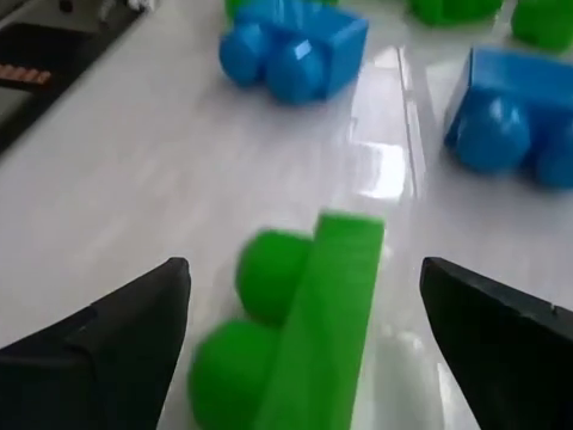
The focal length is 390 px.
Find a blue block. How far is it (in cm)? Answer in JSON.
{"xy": [291, 47], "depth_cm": 18.9}
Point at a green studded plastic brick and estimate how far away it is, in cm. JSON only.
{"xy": [276, 366], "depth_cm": 8.3}
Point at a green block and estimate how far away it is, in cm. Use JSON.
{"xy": [549, 22], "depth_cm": 24.2}
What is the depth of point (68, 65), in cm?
23.1
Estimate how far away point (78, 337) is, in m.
0.06
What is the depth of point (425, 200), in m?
0.16
